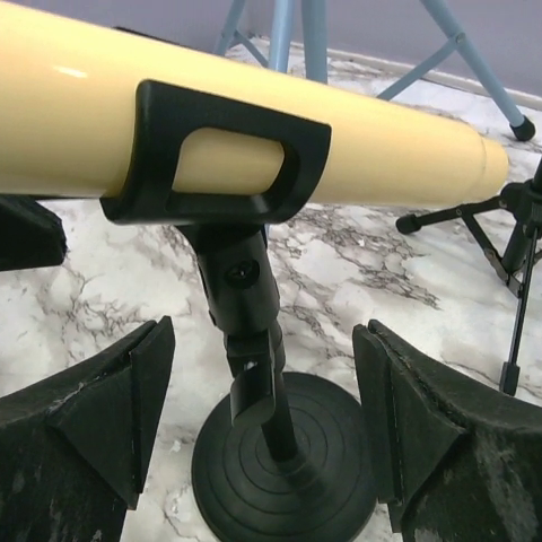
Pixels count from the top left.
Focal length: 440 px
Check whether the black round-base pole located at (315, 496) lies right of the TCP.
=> Yes
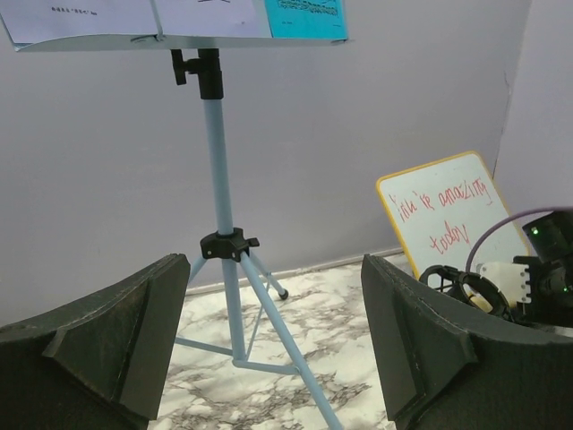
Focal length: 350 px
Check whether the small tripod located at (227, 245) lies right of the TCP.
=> No
